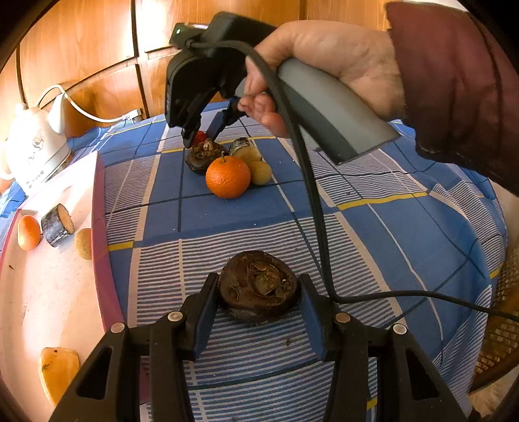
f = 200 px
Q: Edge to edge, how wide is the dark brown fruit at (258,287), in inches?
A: Around 1.6 inches, I'd say.
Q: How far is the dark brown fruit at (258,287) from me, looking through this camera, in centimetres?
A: That's 9.8 centimetres.
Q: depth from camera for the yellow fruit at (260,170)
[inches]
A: 7.1 inches or so.
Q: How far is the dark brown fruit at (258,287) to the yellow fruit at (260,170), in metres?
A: Close to 0.117 metres.
